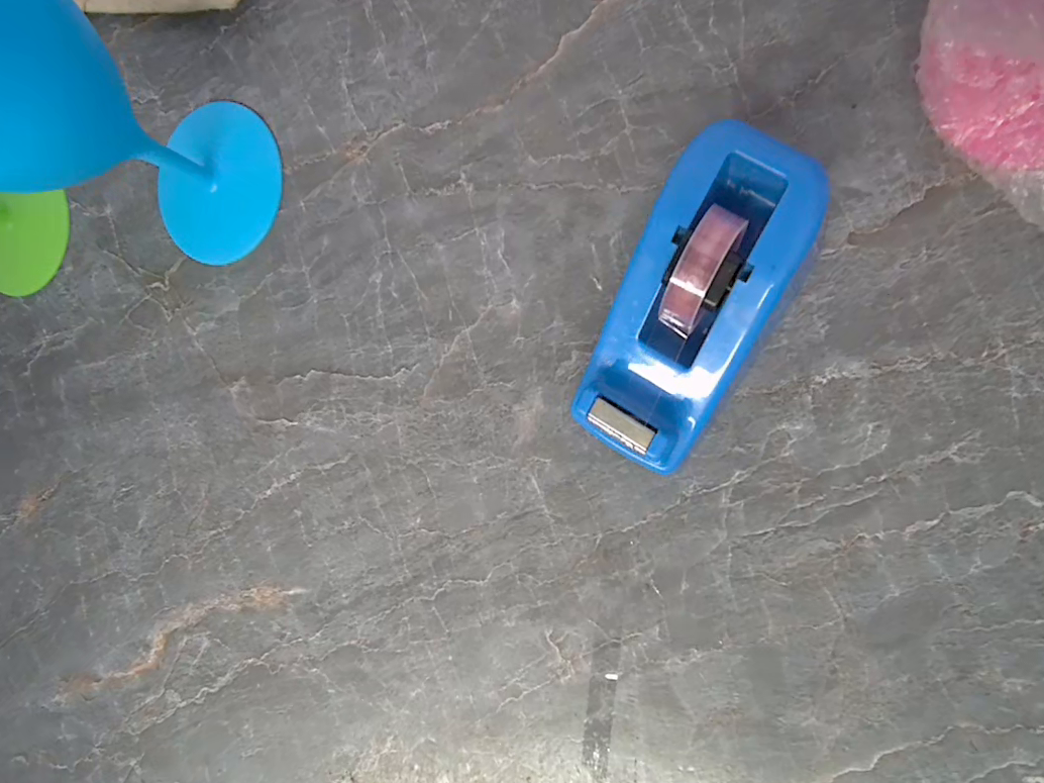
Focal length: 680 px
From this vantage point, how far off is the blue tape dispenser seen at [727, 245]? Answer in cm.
23.0
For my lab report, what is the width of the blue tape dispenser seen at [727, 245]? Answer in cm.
5.2
